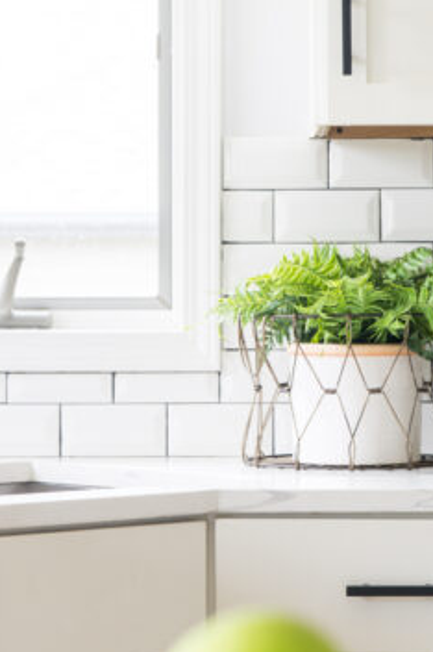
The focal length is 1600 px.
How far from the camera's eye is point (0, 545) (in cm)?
218

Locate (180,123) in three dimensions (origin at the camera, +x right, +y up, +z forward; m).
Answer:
(-0.07, 0.37, 2.94)

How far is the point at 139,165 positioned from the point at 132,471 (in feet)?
2.28

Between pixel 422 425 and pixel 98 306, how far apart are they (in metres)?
0.65

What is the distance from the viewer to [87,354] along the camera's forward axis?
2913 mm

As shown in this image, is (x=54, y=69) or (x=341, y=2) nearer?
(x=341, y=2)

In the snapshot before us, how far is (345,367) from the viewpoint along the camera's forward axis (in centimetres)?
256

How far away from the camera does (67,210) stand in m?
3.04

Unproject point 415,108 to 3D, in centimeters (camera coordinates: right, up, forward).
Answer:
(32, 35, 258)

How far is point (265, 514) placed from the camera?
2.36 meters

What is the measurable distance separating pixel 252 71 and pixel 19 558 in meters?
1.15

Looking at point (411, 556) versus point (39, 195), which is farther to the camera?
point (39, 195)

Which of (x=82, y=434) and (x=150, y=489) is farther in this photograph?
(x=82, y=434)

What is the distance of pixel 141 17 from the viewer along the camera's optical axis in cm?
305

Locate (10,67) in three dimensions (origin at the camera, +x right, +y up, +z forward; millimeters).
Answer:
(-395, 494, 3040)

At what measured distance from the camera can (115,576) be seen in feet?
7.48

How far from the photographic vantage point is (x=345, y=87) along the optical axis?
258 cm

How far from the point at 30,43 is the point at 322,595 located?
127cm

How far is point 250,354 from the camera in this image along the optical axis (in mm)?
2948

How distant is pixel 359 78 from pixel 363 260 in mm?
312

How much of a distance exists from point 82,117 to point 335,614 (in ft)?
3.81
